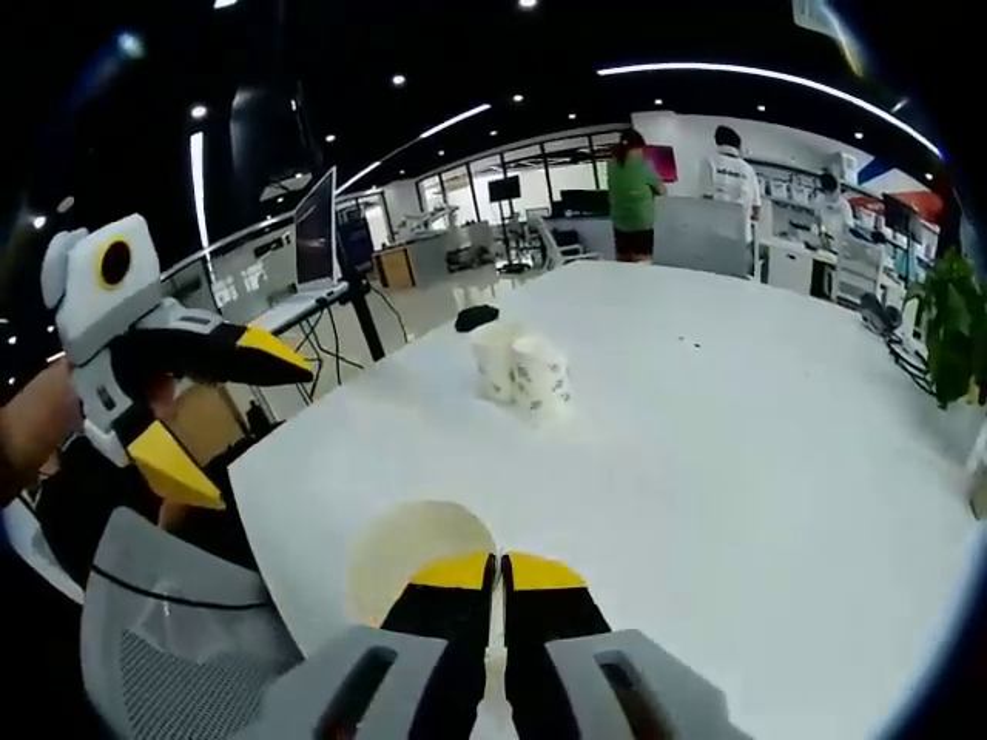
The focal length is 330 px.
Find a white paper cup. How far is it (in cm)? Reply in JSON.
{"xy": [491, 339], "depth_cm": 36.6}
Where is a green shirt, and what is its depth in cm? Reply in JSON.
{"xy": [633, 181], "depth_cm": 161.9}
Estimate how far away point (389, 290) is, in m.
4.79
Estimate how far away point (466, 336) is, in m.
0.62
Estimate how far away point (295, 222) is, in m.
0.68
